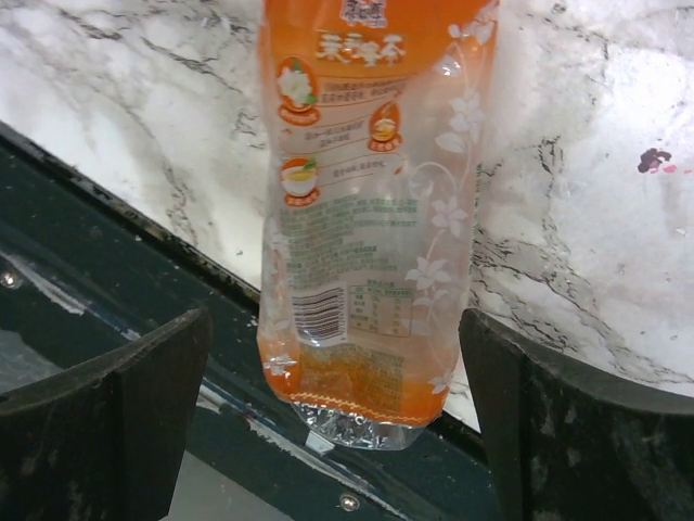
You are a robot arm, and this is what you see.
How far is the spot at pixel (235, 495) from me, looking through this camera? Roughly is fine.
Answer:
Approx. 28 centimeters.
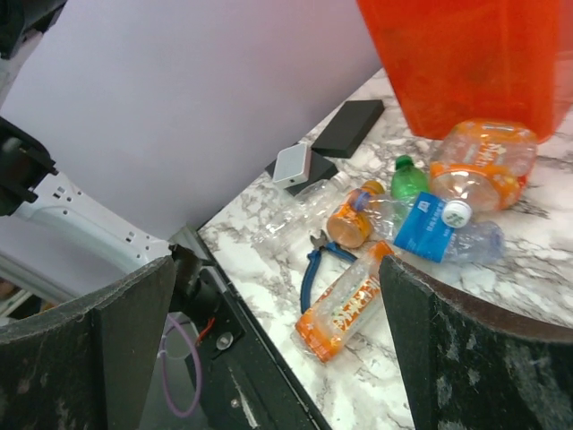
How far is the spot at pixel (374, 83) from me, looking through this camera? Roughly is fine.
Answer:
Approx. 86 centimeters.
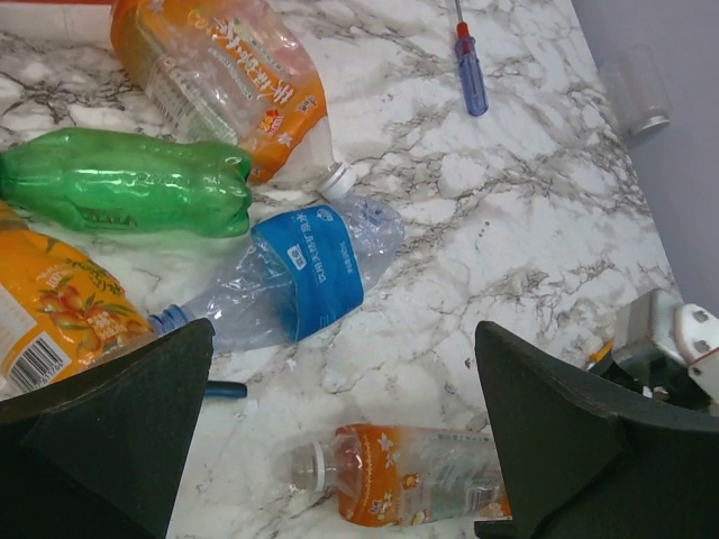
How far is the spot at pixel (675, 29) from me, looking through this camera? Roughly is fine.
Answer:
Approx. 66 centimeters.
